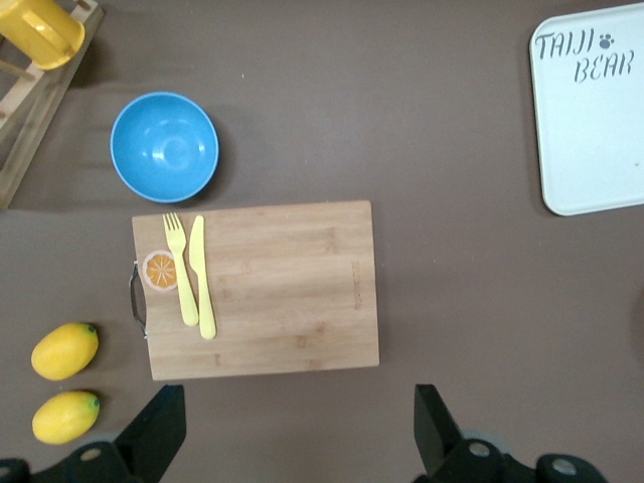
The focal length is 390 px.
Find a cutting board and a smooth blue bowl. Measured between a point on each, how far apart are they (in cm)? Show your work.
Cutting board: at (292, 271), depth ≈ 54.1 cm
Smooth blue bowl: at (164, 145), depth ≈ 51.8 cm
Offset across the image ≈ 23.9 cm
Depth offset = 54.1 − 51.8 = 2.3 cm
Distance = √(offset across the image² + depth offset²) = √(23.9² + 2.3²) = 24.0 cm
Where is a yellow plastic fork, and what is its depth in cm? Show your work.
Location: (175, 235)
Opposite edges: (172, 213), (190, 325)
Size in pixels = √((190 − 172)² + (325 − 213)²) = 113 px
True size ≈ 15.7 cm
Depth = focal length × true size ÷ size in pixels = 390 × 15.7 ÷ 113 = 54.2 cm
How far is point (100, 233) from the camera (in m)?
0.55
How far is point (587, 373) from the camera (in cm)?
57.7
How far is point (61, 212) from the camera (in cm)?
54.2
